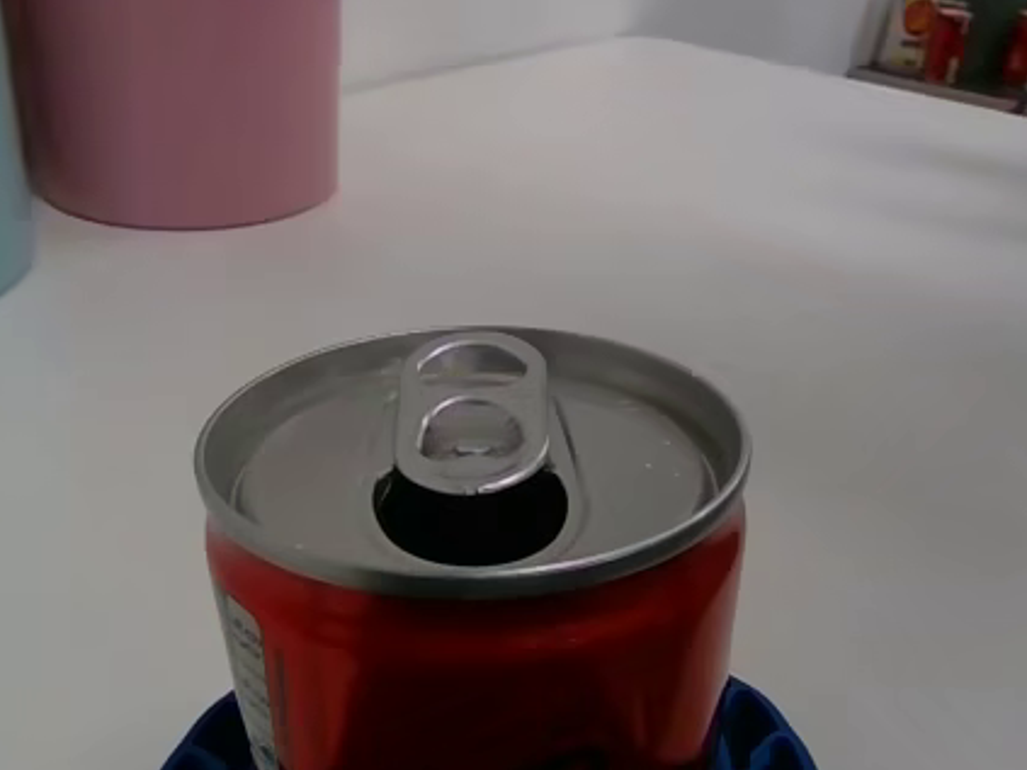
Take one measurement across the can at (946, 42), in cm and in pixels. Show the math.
Physical size ≈ 11.7 cm
Edge pixels: (939, 81), (955, 0)
Size in pixels = sqrt((955 - 939)^2 + (81 - 0)^2) = 83 px
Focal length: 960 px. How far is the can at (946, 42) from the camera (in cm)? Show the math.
Depth = focal length * physical size / size in pixels = 960 * 11.7 / 83 = 135.3 cm
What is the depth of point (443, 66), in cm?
73.7
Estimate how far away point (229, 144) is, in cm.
42.1
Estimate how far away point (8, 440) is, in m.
0.284
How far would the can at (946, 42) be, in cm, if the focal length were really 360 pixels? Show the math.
Depth = focal length * physical size / size in pixels = 360 * 11.7 / 83 = 50.7 cm
